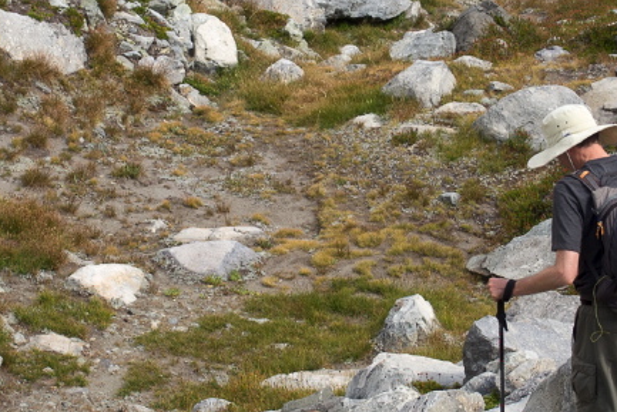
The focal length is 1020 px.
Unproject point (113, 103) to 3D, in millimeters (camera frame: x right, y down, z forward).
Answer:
(-3918, -2070, 20832)

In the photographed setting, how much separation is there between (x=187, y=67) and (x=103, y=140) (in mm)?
4275

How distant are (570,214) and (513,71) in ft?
57.6

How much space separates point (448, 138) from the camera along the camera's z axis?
2005 centimetres

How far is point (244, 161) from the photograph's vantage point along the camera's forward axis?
778 inches

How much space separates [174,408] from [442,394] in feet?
12.9

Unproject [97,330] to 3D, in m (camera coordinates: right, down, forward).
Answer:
(-2.78, 1.64, 13.69)

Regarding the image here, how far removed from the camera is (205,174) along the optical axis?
19.2 meters

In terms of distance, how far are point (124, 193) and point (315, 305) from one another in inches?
194

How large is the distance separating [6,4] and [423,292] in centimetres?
1116

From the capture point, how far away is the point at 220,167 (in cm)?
1960

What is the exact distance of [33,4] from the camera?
2137 centimetres

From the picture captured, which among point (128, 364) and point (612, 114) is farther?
point (612, 114)

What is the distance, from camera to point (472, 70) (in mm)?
23293

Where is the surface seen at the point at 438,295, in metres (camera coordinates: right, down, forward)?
(1.88, 1.30, 14.67)

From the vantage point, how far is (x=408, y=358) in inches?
451

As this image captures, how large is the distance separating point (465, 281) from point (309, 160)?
5.56 m

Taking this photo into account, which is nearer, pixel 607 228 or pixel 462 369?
pixel 607 228

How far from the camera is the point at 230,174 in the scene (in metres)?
19.3

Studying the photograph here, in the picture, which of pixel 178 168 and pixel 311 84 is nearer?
pixel 178 168

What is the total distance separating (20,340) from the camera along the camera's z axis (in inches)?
512

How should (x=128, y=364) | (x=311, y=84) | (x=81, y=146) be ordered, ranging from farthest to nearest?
(x=311, y=84), (x=81, y=146), (x=128, y=364)

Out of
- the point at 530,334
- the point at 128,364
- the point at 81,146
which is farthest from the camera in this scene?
the point at 81,146
